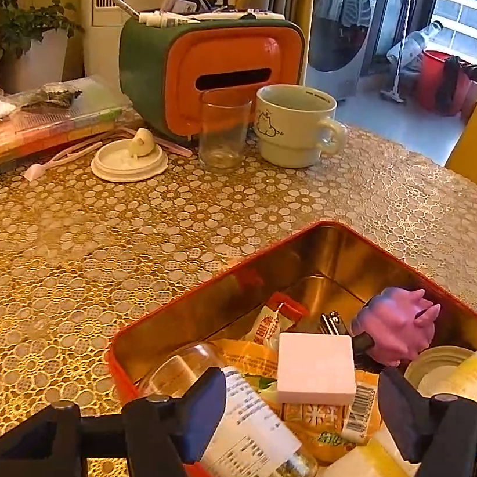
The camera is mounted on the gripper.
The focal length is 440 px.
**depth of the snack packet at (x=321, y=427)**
22.5 cm, roughly.

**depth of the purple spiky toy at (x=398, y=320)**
24.9 cm, roughly.

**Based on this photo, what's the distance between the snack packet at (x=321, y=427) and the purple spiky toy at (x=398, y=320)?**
Just about 7.6 cm.

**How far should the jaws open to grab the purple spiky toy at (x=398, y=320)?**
roughly 4.9 cm

